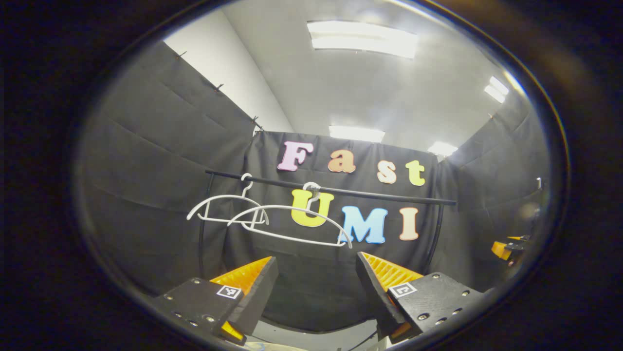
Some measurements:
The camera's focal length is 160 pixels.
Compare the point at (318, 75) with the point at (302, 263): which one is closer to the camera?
the point at (302, 263)
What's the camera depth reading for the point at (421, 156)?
approx. 1.1 m
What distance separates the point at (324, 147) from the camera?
approx. 1.4 m
